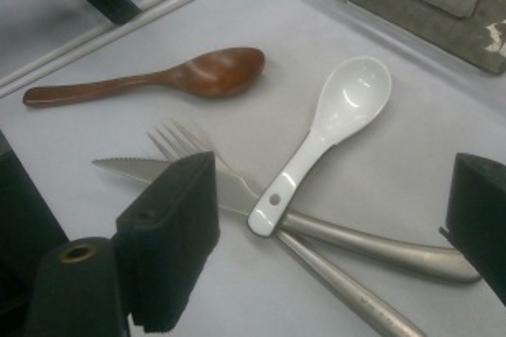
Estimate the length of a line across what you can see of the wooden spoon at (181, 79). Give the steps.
Real span ≈ 17.8 cm
Edges: (29, 105), (264, 66)
Span in pixels = sqrt((264 - 29)^2 + (105 - 66)^2) = 238 px
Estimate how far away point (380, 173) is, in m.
0.22
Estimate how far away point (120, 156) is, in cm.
23.9
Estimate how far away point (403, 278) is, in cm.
18.8
